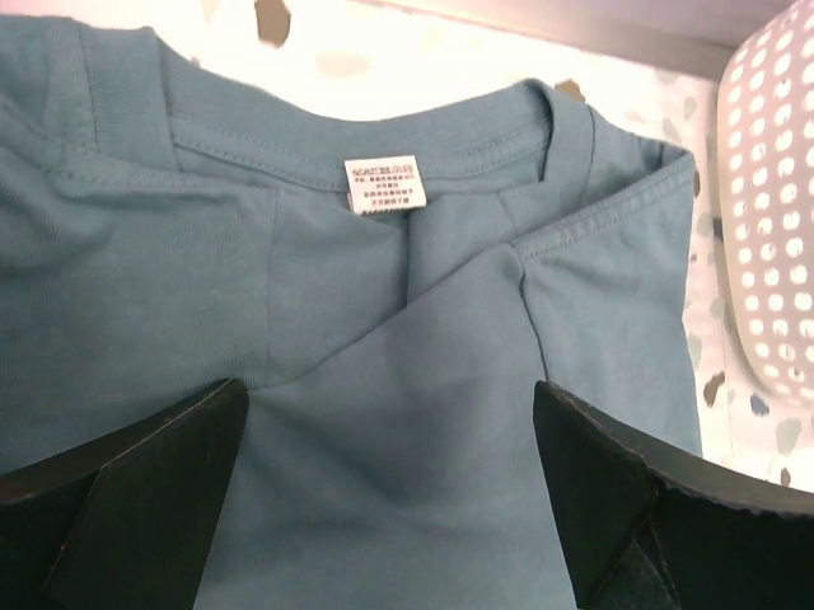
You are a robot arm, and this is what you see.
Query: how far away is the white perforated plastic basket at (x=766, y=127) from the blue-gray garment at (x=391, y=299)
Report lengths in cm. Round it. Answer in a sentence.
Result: distance from the blue-gray garment at (x=391, y=299) to the white perforated plastic basket at (x=766, y=127) is roughly 18 cm
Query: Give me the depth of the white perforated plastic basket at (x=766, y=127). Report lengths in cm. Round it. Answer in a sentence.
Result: The camera sees the white perforated plastic basket at (x=766, y=127) at a depth of 21 cm.
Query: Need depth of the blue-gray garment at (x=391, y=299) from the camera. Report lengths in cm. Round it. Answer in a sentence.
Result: In this image, the depth of the blue-gray garment at (x=391, y=299) is roughly 17 cm.
